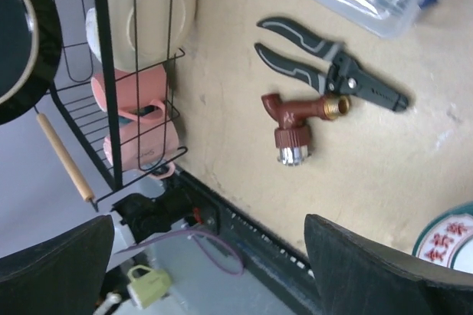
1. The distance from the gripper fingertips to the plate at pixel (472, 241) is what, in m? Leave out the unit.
0.221
